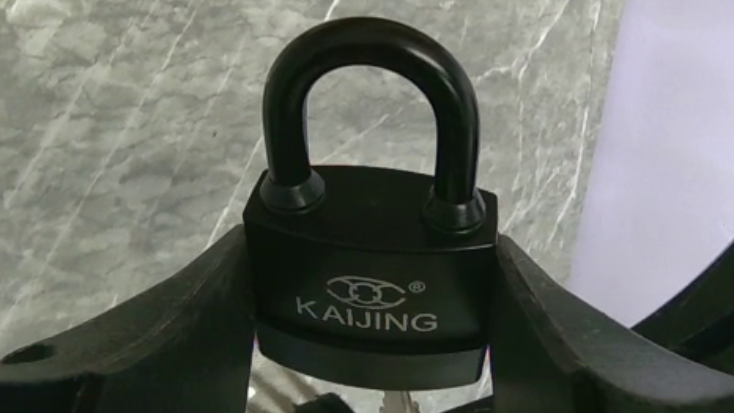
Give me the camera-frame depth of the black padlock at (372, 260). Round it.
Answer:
The black padlock at (372, 260) sits about 12 cm away.
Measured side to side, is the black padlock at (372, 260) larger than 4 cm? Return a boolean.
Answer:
true
